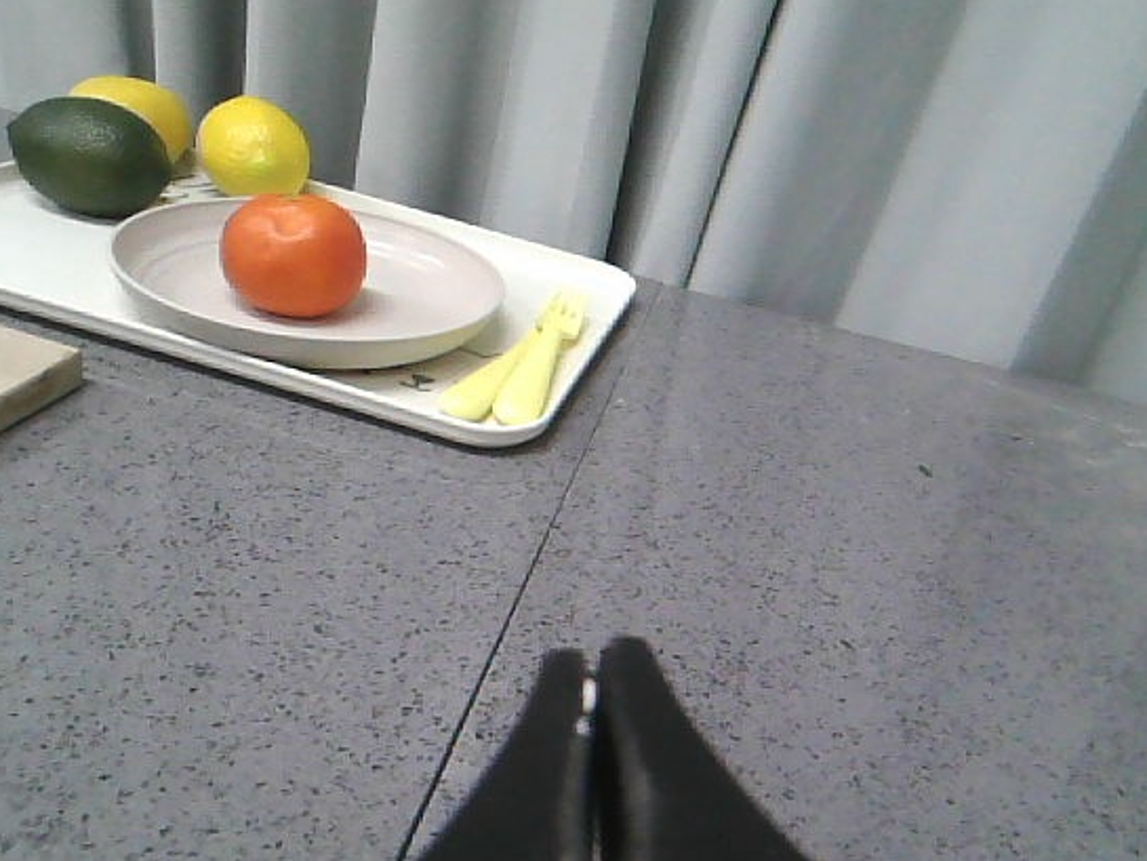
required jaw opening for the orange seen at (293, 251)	2.7 inches.
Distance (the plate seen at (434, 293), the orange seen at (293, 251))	4.2 inches.
